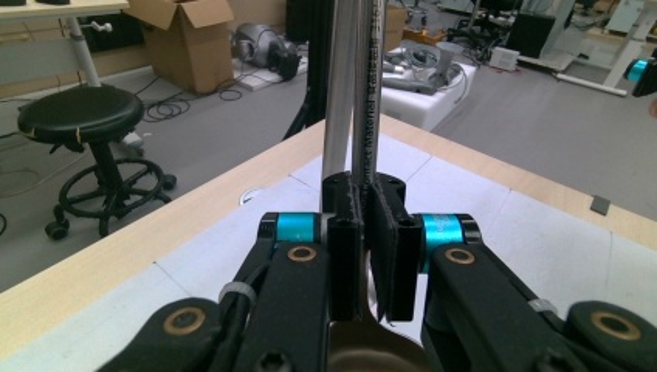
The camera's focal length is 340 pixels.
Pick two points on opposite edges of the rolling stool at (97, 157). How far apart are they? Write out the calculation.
Actual size ≈ 42.5 cm
Edge pixels: (79, 87), (113, 215)
Size in pixels = √((113 - 79)² + (215 - 87)²) = 132 px
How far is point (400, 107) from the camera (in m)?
1.81
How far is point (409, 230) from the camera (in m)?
0.08
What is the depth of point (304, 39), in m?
3.00
